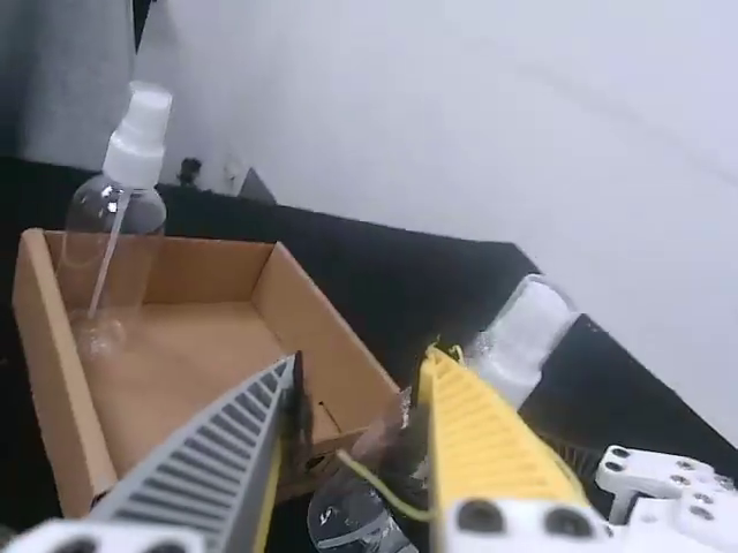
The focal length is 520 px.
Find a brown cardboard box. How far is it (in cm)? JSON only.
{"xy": [232, 305], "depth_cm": 36.3}
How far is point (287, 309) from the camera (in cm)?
33.6
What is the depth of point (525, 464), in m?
0.089
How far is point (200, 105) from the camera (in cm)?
155.4
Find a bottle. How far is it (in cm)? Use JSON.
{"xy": [117, 216], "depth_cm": 24.4}
